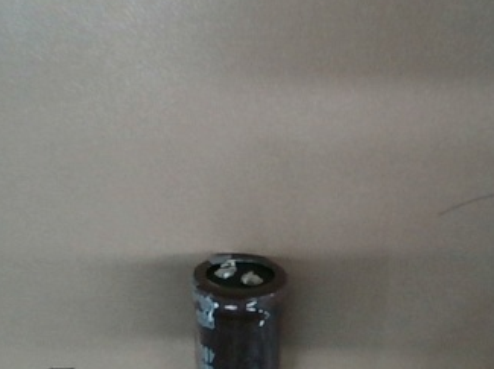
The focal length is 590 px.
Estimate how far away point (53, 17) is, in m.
0.178
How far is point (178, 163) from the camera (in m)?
0.188
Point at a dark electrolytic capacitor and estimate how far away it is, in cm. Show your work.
Pixel: (237, 357)
Endpoints: (197, 359), (279, 360)
Size in pixels = √((279 - 197)² + (360 - 359)²) = 82 px
Actual size ≈ 2.5 cm
Distance = focal length × actual size / size in pixels = 590 × 2.5 / 82 = 18.0 cm
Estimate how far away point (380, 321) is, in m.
0.199
